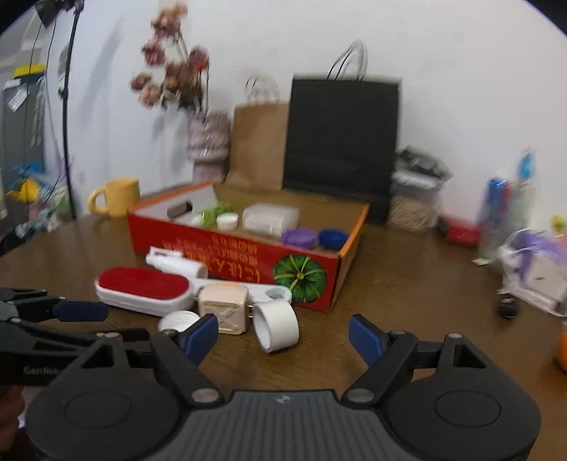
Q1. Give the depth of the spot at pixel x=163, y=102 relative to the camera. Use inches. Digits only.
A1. 24.7

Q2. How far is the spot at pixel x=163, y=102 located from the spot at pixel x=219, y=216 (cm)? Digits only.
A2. 46.5

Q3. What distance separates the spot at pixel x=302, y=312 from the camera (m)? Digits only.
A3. 0.282

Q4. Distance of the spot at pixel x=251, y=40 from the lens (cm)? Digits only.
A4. 59.0

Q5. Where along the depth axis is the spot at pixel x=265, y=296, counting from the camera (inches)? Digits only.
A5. 10.5

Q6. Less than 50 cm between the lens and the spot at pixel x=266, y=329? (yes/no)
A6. Yes

